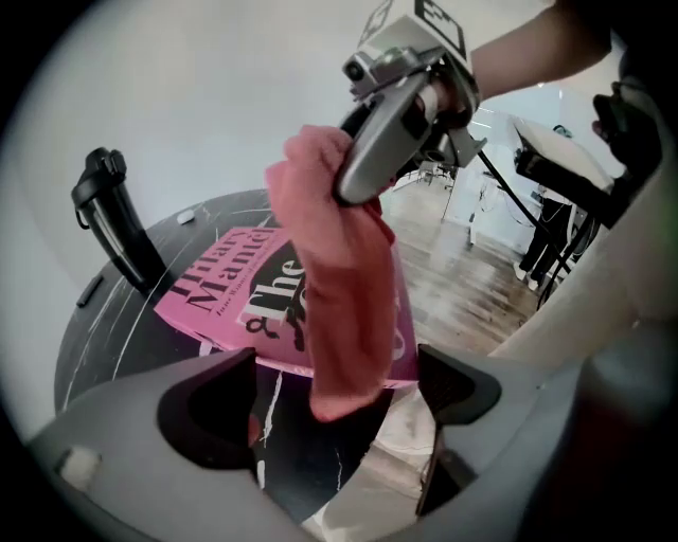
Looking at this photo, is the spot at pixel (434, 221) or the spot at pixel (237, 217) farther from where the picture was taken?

spot at pixel (434, 221)

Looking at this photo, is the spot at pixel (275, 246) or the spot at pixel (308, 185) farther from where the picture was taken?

spot at pixel (275, 246)

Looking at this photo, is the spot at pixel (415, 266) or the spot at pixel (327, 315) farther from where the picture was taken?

spot at pixel (415, 266)

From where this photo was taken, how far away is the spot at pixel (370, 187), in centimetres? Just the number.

10.5

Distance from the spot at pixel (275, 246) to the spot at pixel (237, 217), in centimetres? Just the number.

23.8

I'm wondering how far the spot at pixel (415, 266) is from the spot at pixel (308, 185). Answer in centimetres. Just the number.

146.1

